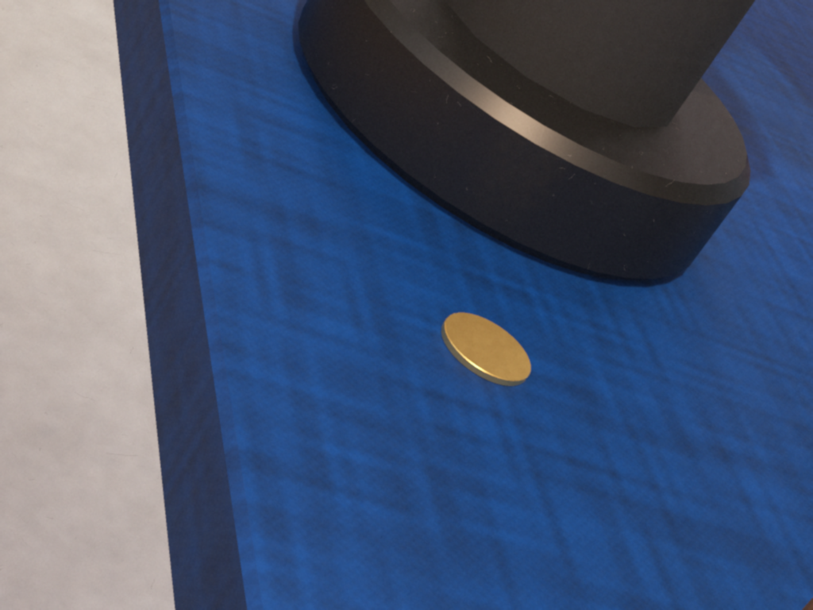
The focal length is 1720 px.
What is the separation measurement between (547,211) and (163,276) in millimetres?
110

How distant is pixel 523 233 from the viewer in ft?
1.503

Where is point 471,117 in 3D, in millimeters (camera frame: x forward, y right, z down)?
(446, 17, -49)

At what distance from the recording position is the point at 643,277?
48.2cm

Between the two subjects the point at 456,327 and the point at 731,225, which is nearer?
the point at 456,327

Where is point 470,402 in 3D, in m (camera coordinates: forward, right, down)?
(0.391, 0.014, 0.022)

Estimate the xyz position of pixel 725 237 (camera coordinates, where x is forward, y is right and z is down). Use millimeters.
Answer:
(550, 102, -21)

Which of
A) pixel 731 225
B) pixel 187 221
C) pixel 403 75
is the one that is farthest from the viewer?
pixel 731 225

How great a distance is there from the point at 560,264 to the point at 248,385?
0.465 ft

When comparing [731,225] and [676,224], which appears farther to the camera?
[731,225]

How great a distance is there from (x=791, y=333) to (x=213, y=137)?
7.57 inches

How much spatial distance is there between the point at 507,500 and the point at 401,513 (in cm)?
3.2

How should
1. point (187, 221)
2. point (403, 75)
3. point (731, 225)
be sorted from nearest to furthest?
point (187, 221) < point (403, 75) < point (731, 225)

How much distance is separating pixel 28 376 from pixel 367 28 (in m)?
1.022

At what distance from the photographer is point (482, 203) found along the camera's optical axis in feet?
1.493

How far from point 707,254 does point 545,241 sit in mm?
90

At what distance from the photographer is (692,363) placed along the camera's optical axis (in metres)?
0.466

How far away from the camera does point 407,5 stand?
18.29 inches

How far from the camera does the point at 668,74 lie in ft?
1.546

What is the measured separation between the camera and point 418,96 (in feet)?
1.481

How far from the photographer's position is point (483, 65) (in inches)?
18.03

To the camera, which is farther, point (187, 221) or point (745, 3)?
point (745, 3)

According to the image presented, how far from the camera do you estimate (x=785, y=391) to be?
0.482 metres
